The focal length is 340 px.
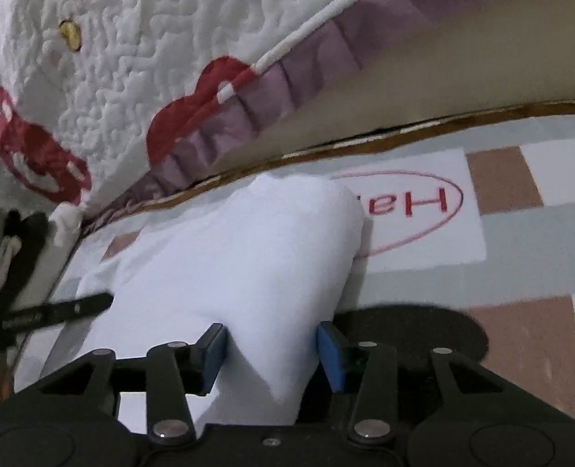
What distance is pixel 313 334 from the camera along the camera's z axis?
0.137 meters

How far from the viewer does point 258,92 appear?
0.939 feet

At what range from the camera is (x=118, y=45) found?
0.276 meters

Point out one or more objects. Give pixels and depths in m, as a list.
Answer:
- checked mat [548, 257]: 0.141 m

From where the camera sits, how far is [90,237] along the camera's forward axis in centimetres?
49.2

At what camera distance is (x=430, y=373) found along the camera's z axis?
2.97 inches

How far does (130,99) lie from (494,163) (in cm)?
35.5

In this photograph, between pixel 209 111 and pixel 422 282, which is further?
pixel 209 111

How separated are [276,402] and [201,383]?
44 millimetres

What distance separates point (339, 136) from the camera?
0.309 metres

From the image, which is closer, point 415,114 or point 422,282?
point 422,282

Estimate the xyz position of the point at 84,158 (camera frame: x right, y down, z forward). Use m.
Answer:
(-0.291, -0.112, 0.417)

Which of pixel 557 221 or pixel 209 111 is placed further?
pixel 209 111

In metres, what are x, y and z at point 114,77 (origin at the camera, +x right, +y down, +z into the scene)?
(-0.186, -0.174, 0.307)

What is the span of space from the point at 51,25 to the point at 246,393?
0.418 m

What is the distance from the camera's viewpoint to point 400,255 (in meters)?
0.192

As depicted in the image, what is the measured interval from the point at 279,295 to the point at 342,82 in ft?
0.657

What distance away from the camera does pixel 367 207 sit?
23.5cm
